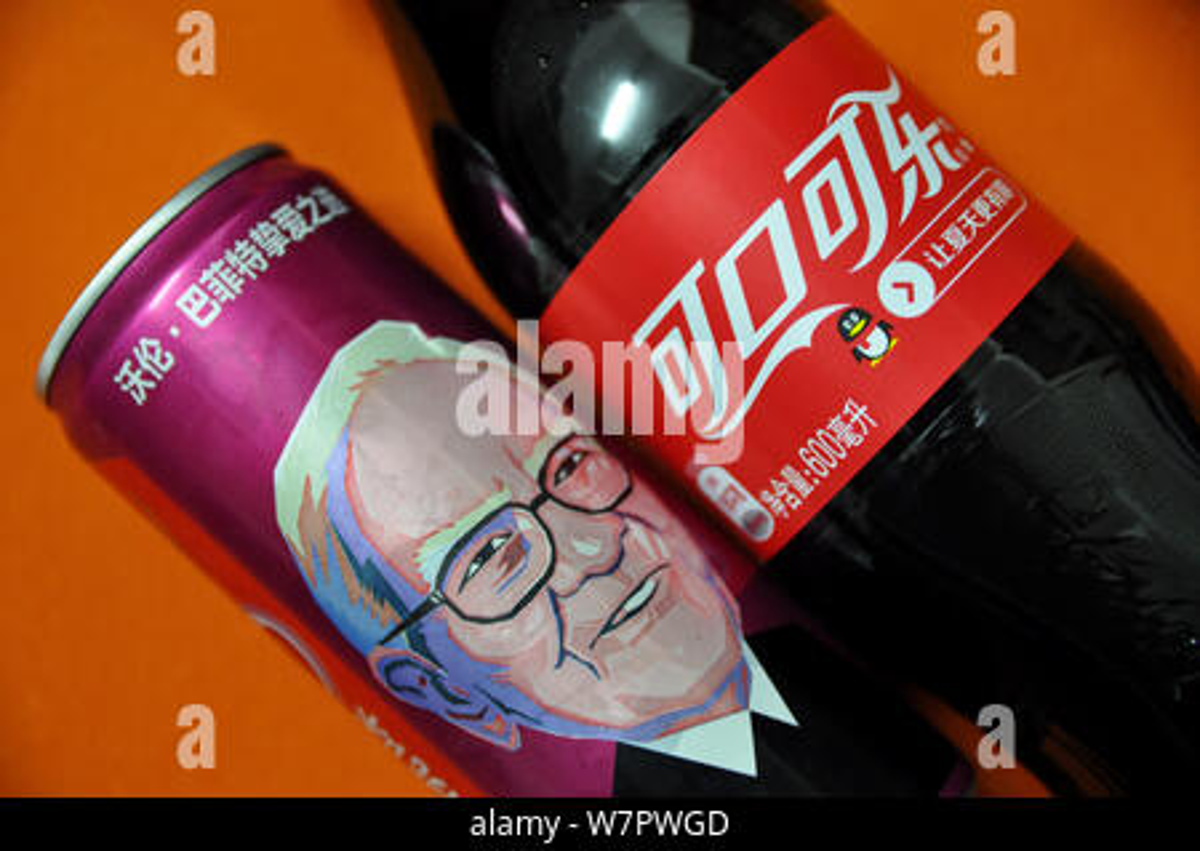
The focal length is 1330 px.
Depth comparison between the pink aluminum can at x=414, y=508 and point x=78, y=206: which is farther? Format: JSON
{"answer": "point x=78, y=206"}
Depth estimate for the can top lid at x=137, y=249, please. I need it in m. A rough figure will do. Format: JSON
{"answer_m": 0.20}
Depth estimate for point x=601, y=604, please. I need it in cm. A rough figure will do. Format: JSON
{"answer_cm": 20}
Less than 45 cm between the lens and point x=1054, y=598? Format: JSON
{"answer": true}
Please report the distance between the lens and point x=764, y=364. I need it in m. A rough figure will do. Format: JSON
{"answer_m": 0.20}
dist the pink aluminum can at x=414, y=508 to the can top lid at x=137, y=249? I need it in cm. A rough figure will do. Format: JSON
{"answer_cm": 6}
